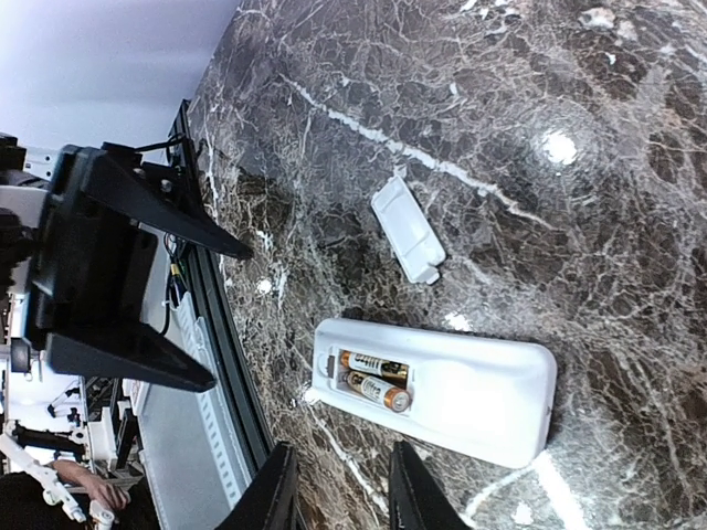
### Right or left: which way to slide the gripper toward the battery at pixel column 379, row 391?
Right.

### depth from camera for the battery at pixel column 379, row 391
164 mm.

